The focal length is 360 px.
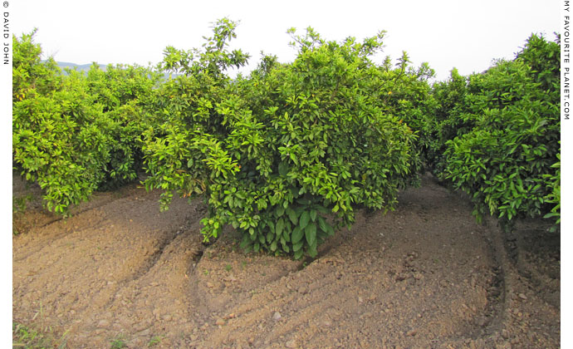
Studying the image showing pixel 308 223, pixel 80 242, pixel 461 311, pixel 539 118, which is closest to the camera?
pixel 539 118

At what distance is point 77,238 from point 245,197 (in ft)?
8.58

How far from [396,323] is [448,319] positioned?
449mm

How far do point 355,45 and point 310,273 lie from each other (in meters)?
2.37

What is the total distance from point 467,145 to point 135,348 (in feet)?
10.2

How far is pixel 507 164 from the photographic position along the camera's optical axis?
290 centimetres

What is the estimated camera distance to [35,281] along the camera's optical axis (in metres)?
3.56

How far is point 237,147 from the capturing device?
323 cm

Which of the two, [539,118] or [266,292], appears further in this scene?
[266,292]

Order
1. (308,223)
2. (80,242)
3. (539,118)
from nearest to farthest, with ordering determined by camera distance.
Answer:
(539,118) < (308,223) < (80,242)

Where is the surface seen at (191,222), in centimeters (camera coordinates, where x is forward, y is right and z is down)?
(530, -141, 71)

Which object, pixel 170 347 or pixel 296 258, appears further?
pixel 296 258

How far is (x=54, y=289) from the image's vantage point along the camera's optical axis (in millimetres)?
3447

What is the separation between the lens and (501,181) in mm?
2854

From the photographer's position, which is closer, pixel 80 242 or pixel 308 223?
pixel 308 223

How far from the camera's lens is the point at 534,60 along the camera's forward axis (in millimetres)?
2963

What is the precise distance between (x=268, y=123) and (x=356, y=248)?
6.33ft

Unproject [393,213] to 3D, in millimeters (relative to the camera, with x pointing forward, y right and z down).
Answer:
(5703, 1702, 629)

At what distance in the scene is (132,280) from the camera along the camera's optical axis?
367 cm

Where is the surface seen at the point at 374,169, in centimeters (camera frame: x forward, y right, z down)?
(370, 91, -5)

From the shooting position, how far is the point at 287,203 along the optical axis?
11.3 ft

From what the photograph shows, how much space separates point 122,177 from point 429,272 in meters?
5.64

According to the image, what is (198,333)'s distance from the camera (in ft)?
9.38
